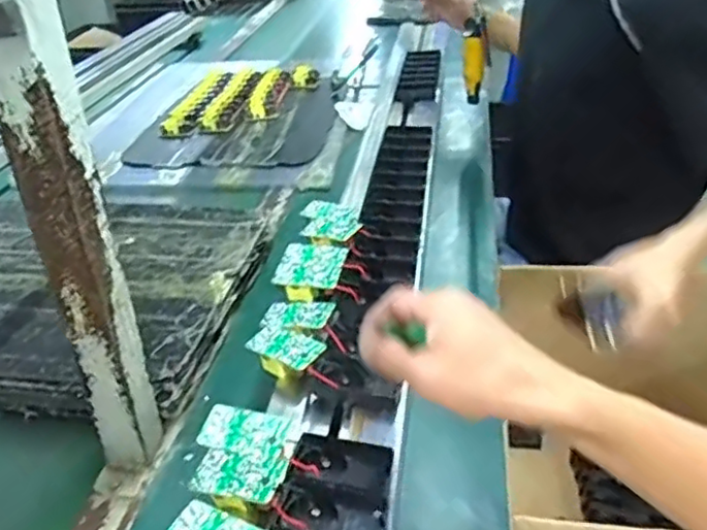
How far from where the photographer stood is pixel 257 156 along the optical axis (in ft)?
3.539

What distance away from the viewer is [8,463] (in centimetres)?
58.0

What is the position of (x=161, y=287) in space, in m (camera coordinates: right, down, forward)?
(-0.207, 0.024, 0.709)

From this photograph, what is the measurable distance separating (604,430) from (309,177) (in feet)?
2.296

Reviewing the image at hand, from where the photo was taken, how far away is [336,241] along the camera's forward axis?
0.705 m

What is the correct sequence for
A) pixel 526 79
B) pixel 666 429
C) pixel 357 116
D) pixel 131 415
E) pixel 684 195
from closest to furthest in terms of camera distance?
pixel 666 429, pixel 131 415, pixel 684 195, pixel 526 79, pixel 357 116

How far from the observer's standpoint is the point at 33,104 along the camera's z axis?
0.396 metres

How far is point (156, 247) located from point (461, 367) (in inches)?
18.91

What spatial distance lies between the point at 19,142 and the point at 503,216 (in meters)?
0.945

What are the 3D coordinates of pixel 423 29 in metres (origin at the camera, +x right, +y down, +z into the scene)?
(0.161, -0.546, 1.560)

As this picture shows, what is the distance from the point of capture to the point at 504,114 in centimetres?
107.5

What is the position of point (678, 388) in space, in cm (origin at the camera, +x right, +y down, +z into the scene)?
(48.1, 18.3, 102.4)

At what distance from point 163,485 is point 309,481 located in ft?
0.520

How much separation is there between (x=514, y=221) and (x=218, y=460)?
80.3 centimetres

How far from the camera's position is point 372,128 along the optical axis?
1.112 meters

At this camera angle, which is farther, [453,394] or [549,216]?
[549,216]

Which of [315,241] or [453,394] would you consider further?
[315,241]

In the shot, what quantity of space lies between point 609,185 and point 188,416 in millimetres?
680

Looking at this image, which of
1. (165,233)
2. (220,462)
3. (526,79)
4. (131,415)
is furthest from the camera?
(526,79)

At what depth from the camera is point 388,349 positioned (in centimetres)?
45.3

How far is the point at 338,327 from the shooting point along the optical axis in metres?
0.655

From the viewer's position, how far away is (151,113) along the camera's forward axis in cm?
130.7

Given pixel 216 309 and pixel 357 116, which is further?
pixel 357 116
